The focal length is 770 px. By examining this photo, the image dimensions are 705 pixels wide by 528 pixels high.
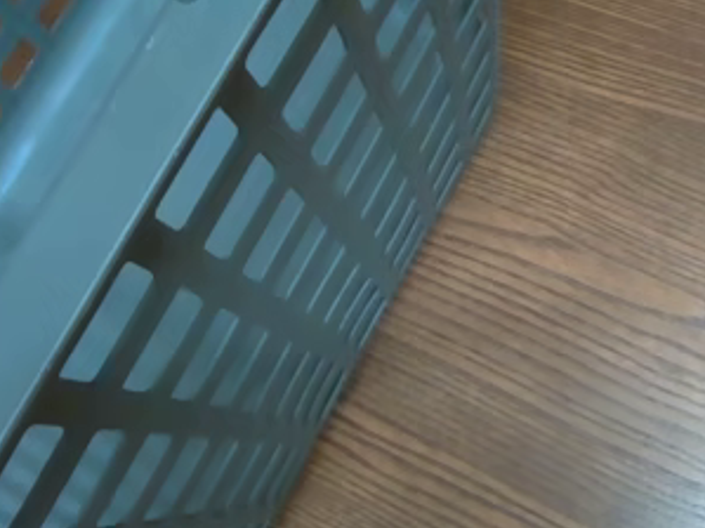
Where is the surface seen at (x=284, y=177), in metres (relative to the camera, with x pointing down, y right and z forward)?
(-0.022, -0.016, 0.207)

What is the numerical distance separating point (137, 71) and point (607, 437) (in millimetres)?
282

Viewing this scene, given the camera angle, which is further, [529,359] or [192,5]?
[529,359]

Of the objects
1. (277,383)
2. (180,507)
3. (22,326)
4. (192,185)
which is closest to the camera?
(22,326)

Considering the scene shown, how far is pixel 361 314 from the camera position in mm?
331

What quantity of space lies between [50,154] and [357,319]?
0.21 metres

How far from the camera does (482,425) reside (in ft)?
1.20

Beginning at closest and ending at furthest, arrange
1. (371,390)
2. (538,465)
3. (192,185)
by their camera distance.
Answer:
(192,185), (538,465), (371,390)

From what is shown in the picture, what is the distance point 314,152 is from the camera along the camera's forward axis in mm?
220

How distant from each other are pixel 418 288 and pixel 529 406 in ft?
0.27

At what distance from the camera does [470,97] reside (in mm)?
331

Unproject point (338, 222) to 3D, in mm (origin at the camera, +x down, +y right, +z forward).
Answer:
(-13, -3, 258)

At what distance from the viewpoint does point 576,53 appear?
410 millimetres

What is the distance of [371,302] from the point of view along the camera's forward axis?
0.34 meters

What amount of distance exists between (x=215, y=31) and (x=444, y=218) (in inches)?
10.63

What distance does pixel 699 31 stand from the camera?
1.289ft

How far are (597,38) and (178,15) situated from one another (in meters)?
0.32

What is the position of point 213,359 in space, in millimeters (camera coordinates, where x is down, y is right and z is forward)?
(27, -37, 219)

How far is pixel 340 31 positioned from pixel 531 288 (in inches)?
8.38

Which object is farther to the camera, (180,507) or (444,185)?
(444,185)

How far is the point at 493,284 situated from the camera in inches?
15.19

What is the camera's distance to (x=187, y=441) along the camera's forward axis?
0.23 metres

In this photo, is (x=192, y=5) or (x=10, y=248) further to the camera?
(x=10, y=248)
